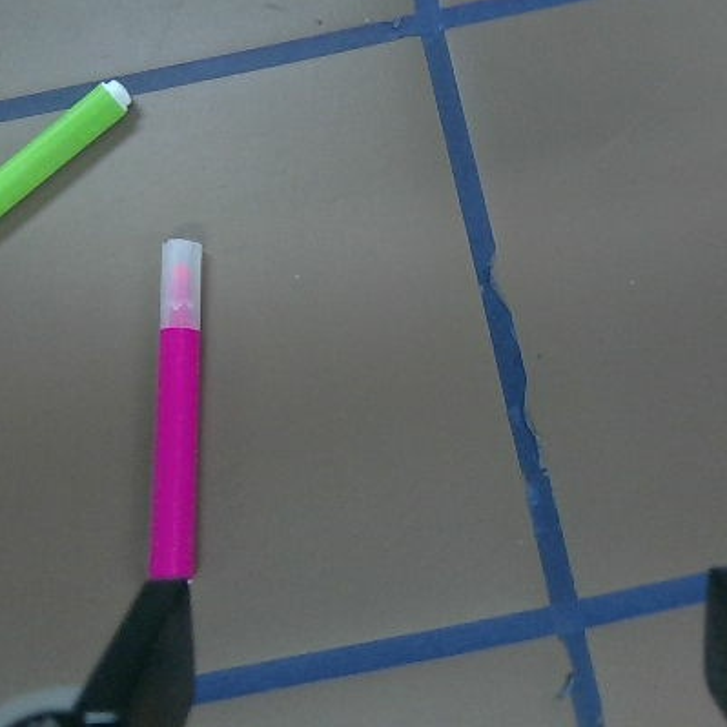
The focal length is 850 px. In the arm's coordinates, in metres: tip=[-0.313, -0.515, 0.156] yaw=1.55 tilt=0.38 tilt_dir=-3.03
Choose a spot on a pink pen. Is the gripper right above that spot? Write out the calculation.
Pink pen: at (177, 449)
Going straight down, the gripper lands at: (440, 560)
Offset right in the image: about -0.097 m
Offset up in the image: about 0.042 m
Image right, in the arm's axes = (cos(yaw), sin(yaw)) = (cos(1.55), sin(1.55)) = (0.021, 1.000)
Image up, in the arm's axes = (-sin(yaw), cos(yaw)) = (-1.000, 0.021)
Move = offset right * image right + offset up * image up = -0.097 * (0.021, 1.000) + 0.042 * (-1.000, 0.021) = (-0.044, -0.096) m
Goal = tip + move = (-0.313, -0.515) + (-0.044, -0.096) = (-0.357, -0.611) m
Length of the move = sqrt((-0.044)^2 + (-0.096)^2) = 0.106 m
Lined up (within 0.02 m)? 0.106 >= 0.02, so no
